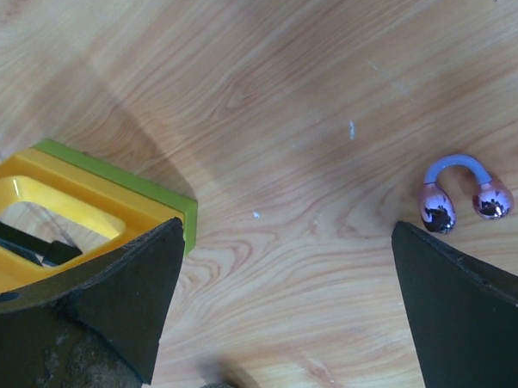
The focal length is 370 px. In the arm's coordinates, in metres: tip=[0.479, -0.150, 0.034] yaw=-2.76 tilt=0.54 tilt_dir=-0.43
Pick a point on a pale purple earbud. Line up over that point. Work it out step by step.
Pale purple earbud: at (491, 200)
Where the gripper would land: (303, 207)
Offset right in the image: about 0.069 m
Offset up in the image: about 0.024 m
Image right, in the arm's axes = (cos(yaw), sin(yaw)) = (cos(-2.76), sin(-2.76)) = (-0.928, -0.372)
Image up, in the arm's axes = (-sin(yaw), cos(yaw)) = (0.372, -0.928)
Move = offset right * image right + offset up * image up = 0.069 * (-0.928, -0.372) + 0.024 * (0.372, -0.928) = (-0.055, -0.048) m
New position = tip + move = (0.479, -0.150) + (-0.055, -0.048) = (0.424, -0.198) m
Length of the move = sqrt((-0.055)^2 + (-0.048)^2) = 0.073 m
Lined up to begin with (within 0.02 m)? 0.073 >= 0.02, so no
